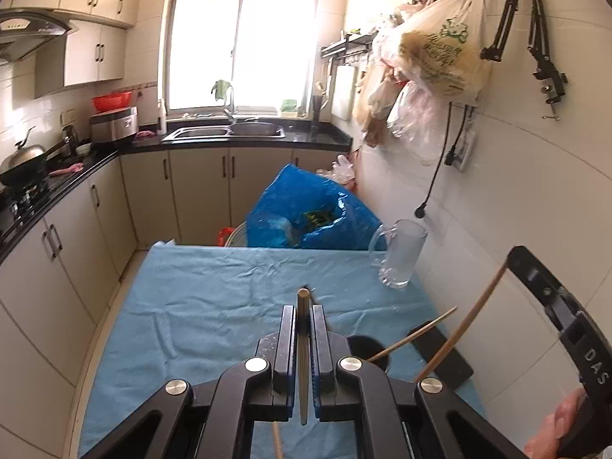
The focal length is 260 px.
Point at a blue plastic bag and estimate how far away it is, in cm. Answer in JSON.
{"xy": [278, 221], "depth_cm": 87.6}
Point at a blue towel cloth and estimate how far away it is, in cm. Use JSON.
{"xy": [196, 311], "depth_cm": 47.5}
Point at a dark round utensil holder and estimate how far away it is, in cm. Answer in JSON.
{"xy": [365, 347], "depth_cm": 36.1}
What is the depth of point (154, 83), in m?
1.441
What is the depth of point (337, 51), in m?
1.190
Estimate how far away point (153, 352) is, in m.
0.378
